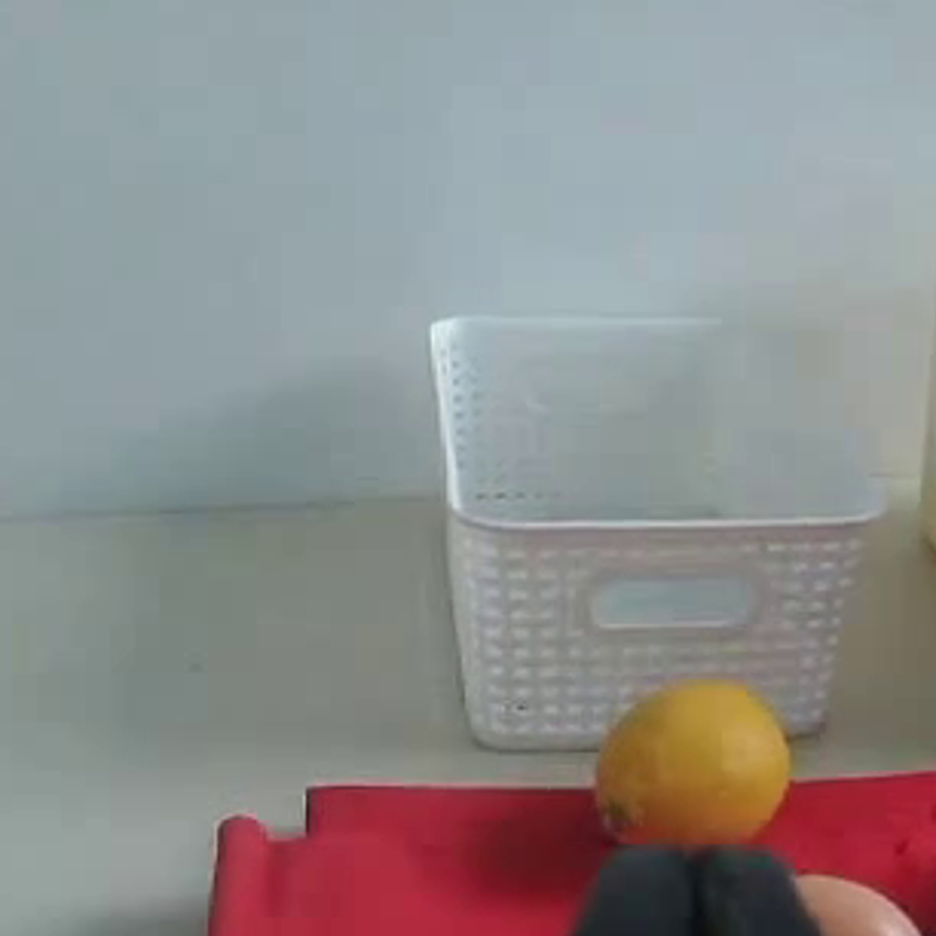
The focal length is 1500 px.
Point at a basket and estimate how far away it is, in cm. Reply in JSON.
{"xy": [708, 570], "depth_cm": 48.8}
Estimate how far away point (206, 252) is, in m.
0.619
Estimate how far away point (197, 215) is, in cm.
61.2
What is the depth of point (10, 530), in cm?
64.0
